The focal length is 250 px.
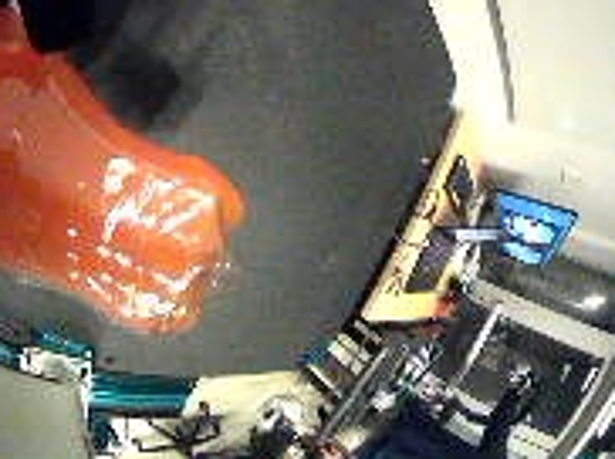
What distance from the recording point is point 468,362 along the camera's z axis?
1.829 m

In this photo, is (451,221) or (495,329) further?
(495,329)

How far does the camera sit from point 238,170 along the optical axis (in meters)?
0.316

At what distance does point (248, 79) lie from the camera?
275mm

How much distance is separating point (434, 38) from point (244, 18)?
539 mm

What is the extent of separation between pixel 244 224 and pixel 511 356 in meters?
3.335

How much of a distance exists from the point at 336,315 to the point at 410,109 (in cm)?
50.8

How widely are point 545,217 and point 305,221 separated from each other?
1.146 m

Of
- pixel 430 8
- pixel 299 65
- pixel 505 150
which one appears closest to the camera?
pixel 299 65

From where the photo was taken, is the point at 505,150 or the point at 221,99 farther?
the point at 505,150

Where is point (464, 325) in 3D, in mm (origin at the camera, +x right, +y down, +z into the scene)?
(1568, 1069, 2305)

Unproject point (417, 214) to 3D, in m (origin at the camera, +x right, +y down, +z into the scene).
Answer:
(0.332, -0.037, 0.726)

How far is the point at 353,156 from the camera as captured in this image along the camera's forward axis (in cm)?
44.0

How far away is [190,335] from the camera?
35.7cm

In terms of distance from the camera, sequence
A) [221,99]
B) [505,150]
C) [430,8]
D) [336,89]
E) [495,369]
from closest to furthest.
[221,99], [336,89], [430,8], [505,150], [495,369]

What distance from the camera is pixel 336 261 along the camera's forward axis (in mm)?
510

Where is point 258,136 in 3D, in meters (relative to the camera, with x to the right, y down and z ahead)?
(-0.067, -0.121, 0.315)

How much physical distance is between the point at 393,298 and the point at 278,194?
614mm

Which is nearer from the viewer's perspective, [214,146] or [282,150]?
[214,146]

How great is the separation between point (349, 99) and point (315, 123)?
0.086 metres

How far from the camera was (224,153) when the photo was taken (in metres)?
0.295

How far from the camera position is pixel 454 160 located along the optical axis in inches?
30.61

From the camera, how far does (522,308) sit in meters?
1.690
